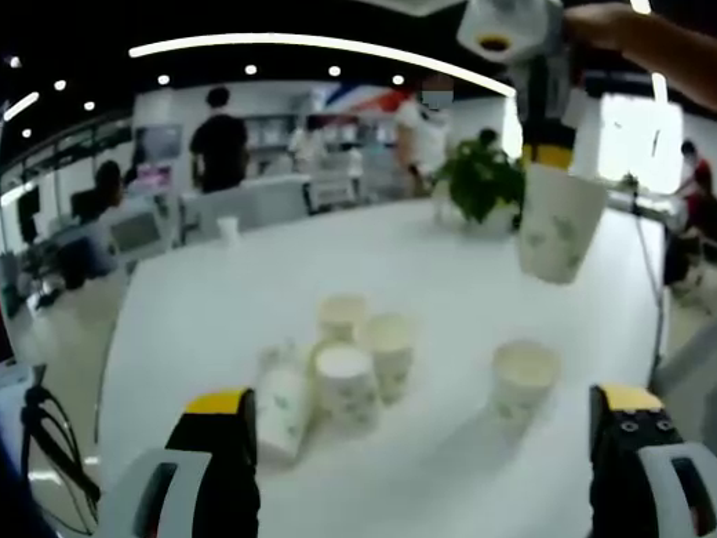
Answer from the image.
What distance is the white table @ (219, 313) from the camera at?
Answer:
0.522 m
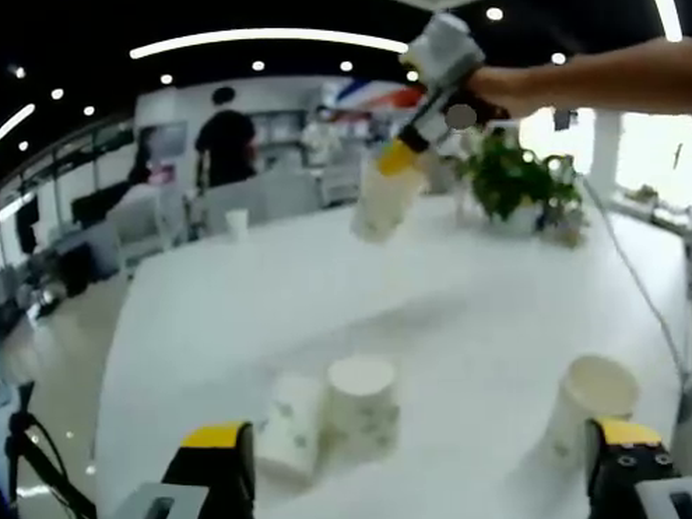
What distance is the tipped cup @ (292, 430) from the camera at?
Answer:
0.211 m
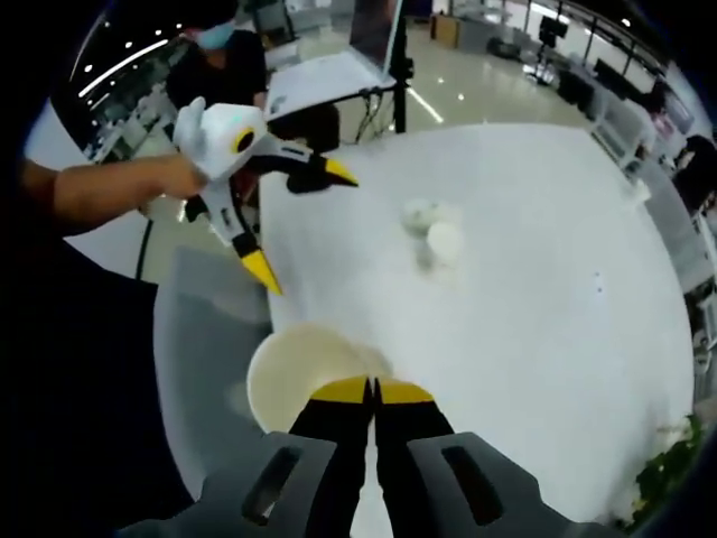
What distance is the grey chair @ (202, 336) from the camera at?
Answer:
0.264 m
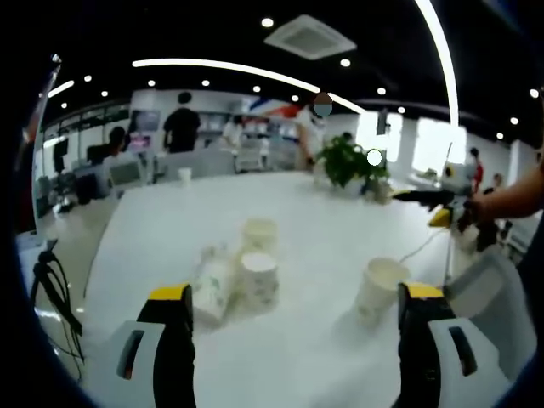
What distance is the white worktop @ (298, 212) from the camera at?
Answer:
0.638 m
